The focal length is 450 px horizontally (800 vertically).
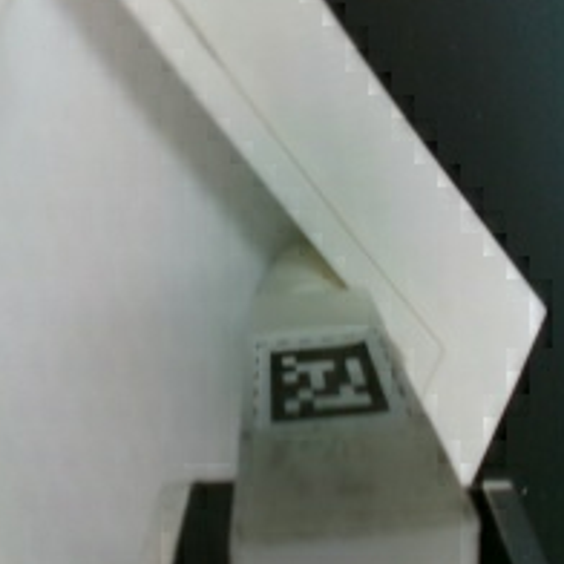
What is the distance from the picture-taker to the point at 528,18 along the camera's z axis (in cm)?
13.7

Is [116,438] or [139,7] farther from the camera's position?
[116,438]

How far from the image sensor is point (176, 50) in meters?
0.106

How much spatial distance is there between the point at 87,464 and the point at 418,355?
0.347ft

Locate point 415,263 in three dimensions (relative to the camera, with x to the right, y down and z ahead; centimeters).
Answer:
(3.5, -0.3, 11.7)

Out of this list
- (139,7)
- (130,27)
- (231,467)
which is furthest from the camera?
(231,467)

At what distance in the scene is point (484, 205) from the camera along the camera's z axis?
14.5cm

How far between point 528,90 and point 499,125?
11 millimetres

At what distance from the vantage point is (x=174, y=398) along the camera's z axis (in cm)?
14.8

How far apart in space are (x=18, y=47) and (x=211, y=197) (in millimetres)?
57

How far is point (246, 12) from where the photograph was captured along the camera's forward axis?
10.6 centimetres

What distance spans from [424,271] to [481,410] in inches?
1.12

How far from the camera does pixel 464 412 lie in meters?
0.123

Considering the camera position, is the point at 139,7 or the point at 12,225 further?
the point at 12,225

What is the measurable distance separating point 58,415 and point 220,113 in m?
0.082

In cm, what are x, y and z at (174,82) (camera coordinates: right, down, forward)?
(-3.1, -3.2, 13.3)

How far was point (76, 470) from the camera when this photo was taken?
0.151 m

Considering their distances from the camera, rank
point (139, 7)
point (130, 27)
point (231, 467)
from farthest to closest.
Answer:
1. point (231, 467)
2. point (130, 27)
3. point (139, 7)

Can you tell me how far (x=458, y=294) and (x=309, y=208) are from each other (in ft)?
0.138

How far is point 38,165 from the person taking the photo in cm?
13.5

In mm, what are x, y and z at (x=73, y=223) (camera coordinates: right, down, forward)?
(-62, -10, 138)

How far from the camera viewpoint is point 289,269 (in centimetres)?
12.2

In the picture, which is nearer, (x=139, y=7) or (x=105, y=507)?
(x=139, y=7)
